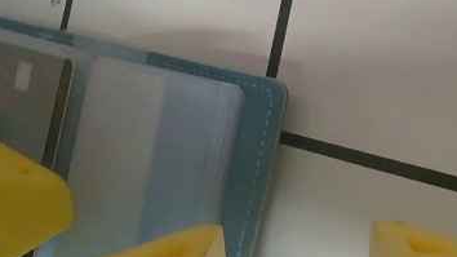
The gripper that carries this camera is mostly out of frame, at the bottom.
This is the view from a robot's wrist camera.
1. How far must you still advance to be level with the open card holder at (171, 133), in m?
0.065 m in the pointing direction.
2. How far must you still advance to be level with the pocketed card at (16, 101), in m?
0.102 m in the pointing direction.
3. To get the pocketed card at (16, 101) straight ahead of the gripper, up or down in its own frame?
To aim directly at the pocketed card at (16, 101), the end effector must shift, in its own frame, down.
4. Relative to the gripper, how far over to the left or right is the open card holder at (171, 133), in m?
Roughly 0.039 m left for the open card holder at (171, 133).
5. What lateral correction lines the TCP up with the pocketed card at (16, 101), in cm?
Looks like 10.8 cm left.
